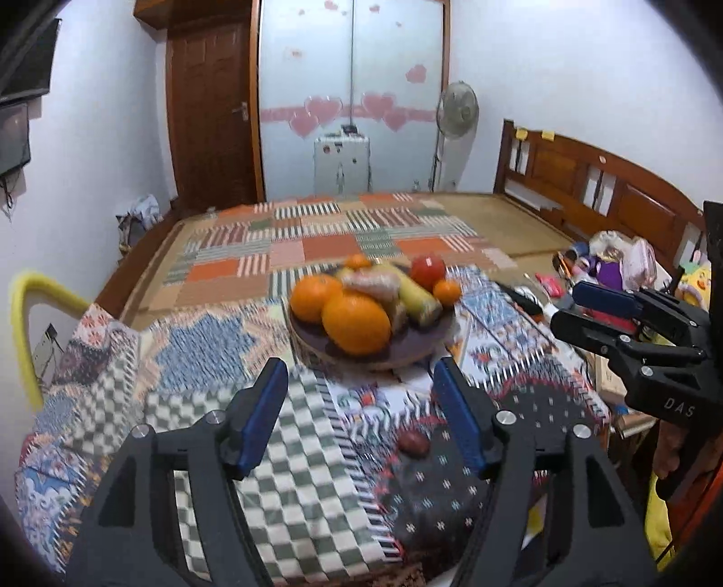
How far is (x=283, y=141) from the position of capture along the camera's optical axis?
1809mm

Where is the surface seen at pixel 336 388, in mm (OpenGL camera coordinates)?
(-25, -94, -256)

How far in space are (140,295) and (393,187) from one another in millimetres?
2043

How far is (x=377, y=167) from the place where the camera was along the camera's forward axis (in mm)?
2104

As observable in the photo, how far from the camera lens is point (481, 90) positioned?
1.470 meters

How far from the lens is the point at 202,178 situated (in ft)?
7.319

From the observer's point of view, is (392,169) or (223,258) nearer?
(223,258)

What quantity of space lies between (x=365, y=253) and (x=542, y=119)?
4.343 feet

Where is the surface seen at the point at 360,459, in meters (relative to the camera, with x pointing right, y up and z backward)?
(-0.002, -0.136, -0.194)

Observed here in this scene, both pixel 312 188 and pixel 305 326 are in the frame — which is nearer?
pixel 305 326

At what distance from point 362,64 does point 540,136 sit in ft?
4.520

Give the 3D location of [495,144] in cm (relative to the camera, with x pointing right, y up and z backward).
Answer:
(89.5, 99.1, -153.1)

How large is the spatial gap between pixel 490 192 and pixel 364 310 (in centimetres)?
185.2

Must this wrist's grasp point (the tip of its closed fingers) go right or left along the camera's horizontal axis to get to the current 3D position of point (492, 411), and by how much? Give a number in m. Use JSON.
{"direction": "right", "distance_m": 0.041}

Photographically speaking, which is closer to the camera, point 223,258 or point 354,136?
point 223,258

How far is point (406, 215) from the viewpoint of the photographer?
114.5 cm

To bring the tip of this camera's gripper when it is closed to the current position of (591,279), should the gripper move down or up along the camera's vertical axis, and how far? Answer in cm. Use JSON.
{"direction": "up", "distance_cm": 6.5}

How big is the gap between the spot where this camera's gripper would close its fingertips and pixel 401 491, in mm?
128

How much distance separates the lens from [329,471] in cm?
18.4

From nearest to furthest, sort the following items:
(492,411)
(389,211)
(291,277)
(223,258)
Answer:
(492,411), (291,277), (223,258), (389,211)

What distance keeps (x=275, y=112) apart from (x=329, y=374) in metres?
2.058

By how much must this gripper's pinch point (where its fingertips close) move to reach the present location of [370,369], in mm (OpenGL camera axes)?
(8, -38, -120)

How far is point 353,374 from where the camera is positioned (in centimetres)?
27.0

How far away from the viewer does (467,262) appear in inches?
33.07

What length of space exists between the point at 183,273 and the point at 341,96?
1.737m

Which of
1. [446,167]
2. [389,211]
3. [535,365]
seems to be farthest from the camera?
[446,167]

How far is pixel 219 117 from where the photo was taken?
1946 mm
